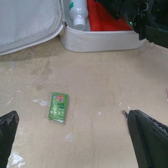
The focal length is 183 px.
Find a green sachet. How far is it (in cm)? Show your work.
Location: (58, 106)
Endpoints: (56, 121), (60, 93)
Size in the image = sqrt((60 - 56)^2 + (121 - 93)^2) = 28 px
Physical size: about 5.8 cm
Depth = focal length * physical size / size in the image = 183 * 5.8 / 28 = 37.9 cm
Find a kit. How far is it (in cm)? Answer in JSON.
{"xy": [102, 43], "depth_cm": 41.9}
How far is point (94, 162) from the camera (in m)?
0.38
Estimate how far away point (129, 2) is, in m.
0.32
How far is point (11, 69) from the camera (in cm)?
40.5
